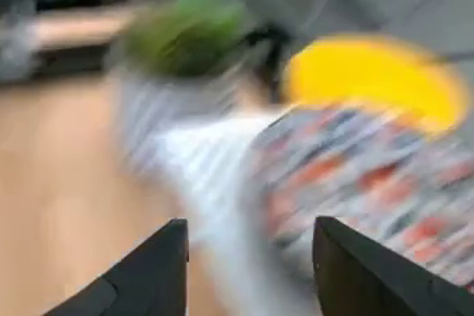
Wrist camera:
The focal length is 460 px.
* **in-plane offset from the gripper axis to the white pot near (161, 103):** 5.0 centimeters left, 4.5 centimeters down
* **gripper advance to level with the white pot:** 31.7 centimeters
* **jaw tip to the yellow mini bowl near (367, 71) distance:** 30.0 centimeters
